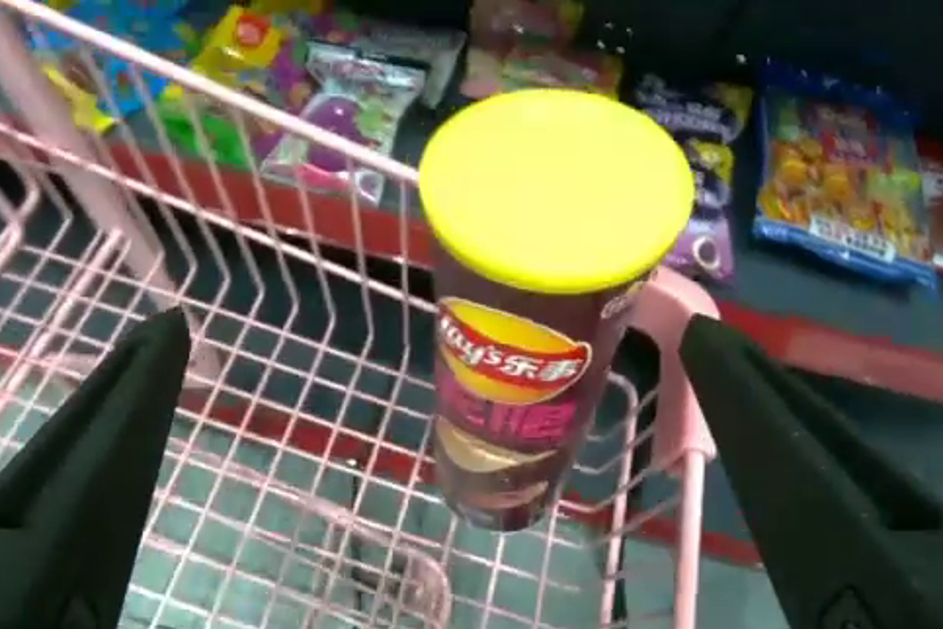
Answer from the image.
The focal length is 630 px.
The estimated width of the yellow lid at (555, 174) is 71 mm.
